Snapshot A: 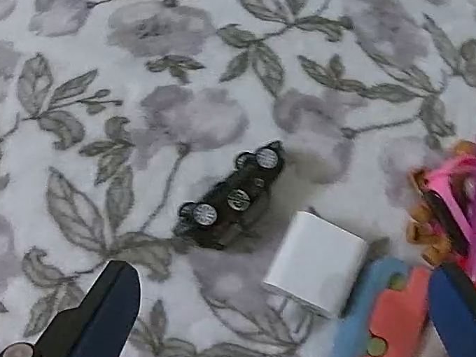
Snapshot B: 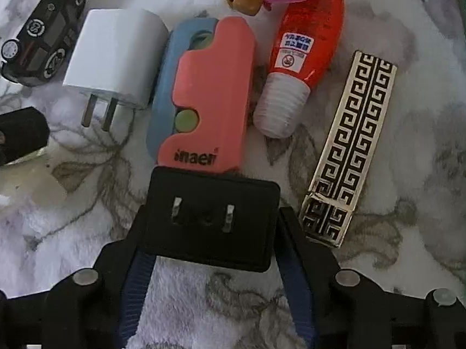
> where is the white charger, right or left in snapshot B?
left
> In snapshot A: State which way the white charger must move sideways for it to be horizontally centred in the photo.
left
